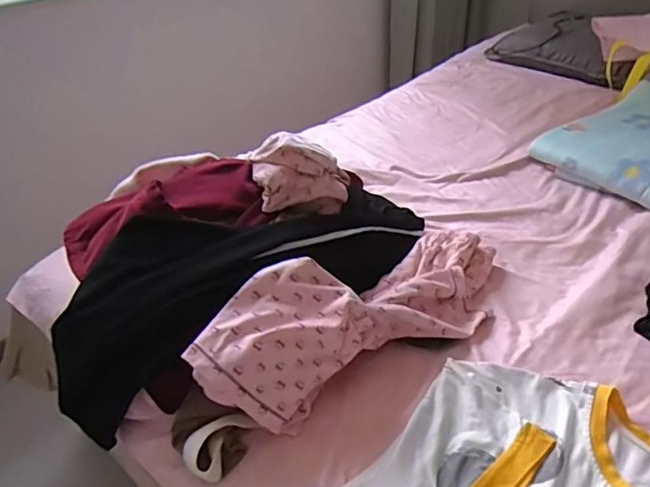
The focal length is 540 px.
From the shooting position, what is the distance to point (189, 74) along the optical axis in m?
1.739

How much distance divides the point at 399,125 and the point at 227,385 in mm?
937

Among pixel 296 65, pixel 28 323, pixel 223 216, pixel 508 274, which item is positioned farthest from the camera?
pixel 296 65

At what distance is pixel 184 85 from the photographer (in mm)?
1777

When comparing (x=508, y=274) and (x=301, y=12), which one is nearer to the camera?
(x=508, y=274)

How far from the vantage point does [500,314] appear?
817 mm

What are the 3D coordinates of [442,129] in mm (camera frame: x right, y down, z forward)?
(297, -288, 1364)

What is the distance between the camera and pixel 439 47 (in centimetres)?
214.8

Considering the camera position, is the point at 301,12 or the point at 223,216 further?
the point at 301,12

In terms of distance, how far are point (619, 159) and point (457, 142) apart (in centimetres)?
37.4

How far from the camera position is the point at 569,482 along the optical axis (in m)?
0.598

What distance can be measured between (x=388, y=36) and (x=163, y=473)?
1772 mm

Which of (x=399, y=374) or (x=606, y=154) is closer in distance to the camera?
(x=399, y=374)

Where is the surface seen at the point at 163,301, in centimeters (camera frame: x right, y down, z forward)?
(-21.0, 7.5, 70.0)

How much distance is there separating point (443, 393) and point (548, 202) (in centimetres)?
53.5

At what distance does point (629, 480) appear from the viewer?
601 mm

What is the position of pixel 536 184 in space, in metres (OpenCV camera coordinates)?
(0.444, -0.125, 1.132)

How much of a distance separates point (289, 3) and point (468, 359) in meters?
1.448

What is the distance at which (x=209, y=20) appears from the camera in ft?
5.469

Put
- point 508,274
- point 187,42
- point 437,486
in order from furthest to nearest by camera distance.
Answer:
1. point 187,42
2. point 508,274
3. point 437,486

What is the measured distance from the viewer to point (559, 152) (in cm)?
114.3

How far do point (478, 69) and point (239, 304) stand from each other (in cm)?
129.2

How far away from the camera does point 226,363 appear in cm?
63.7
